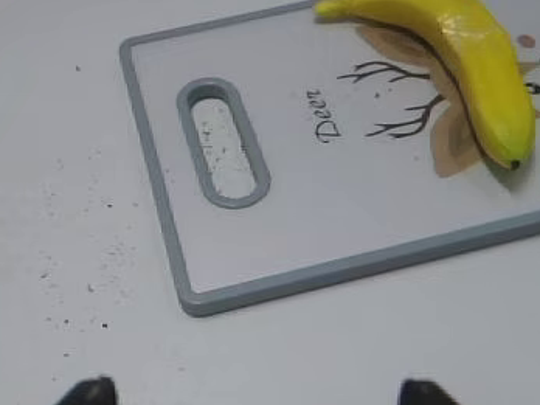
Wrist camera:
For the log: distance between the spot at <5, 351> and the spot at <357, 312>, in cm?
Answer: around 17.5 centimeters
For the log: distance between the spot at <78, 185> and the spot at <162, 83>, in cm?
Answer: around 9.1 centimeters
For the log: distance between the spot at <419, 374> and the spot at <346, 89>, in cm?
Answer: around 18.9 centimeters
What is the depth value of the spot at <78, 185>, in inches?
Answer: around 17.2 inches
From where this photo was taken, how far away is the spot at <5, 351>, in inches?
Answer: around 14.5 inches
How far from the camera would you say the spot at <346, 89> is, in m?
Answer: around 0.469 meters
